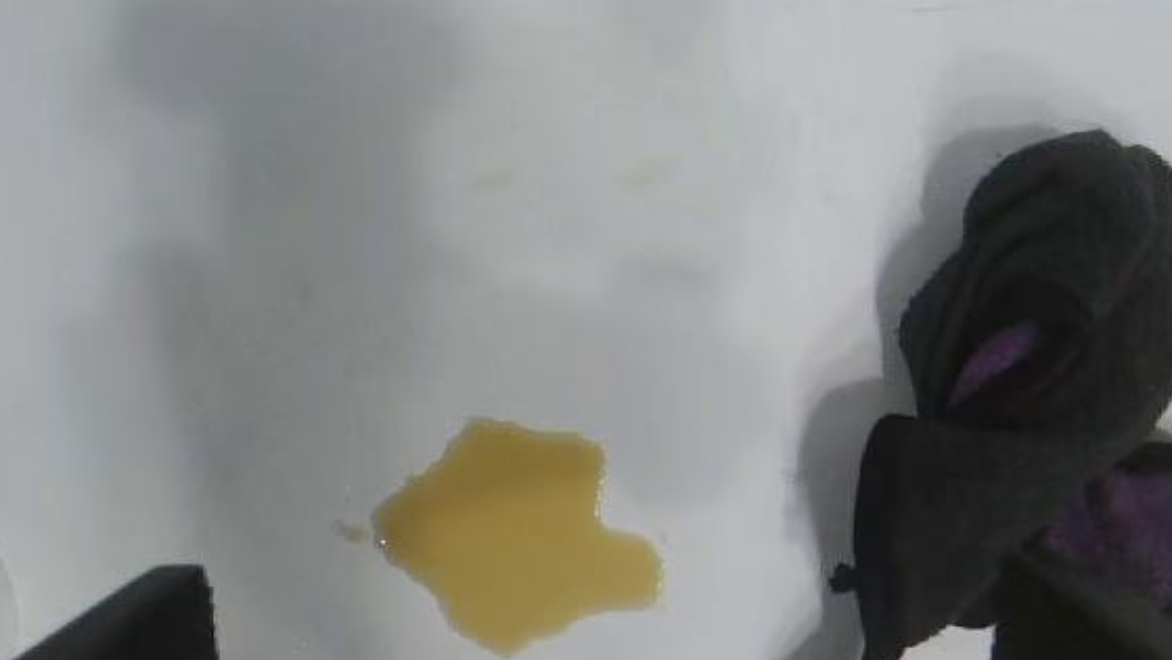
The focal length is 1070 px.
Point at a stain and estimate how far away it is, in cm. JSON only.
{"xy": [497, 526], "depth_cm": 28.6}
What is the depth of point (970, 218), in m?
0.23
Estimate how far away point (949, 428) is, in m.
0.22
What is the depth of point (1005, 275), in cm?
21.9
